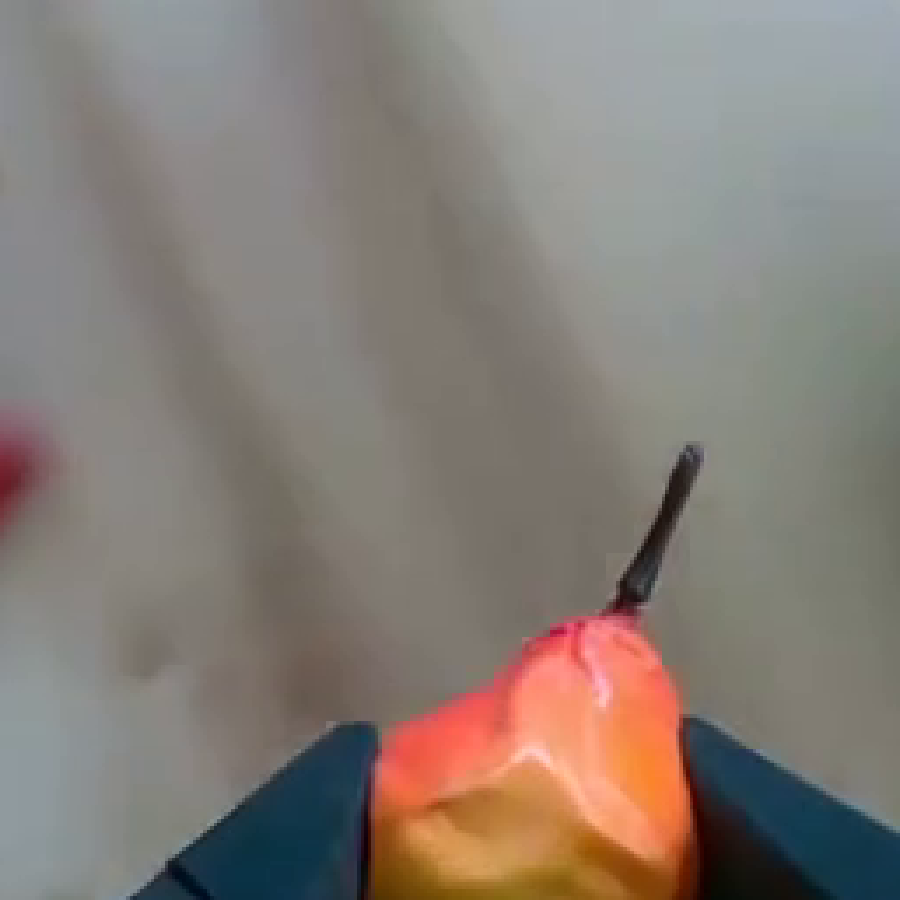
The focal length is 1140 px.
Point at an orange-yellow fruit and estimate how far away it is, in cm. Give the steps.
Location: (537, 856)
Endpoints: (379, 749), (681, 749)
Span in pixels = 681 - 379 = 302 px
Real span ≈ 2.5 cm
Distance = focal length · real span / span in pixels = 1140 · 2.5 / 302 = 9.4 cm
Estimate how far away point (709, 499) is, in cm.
35.4
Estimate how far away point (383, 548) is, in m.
0.331
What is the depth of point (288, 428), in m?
0.329
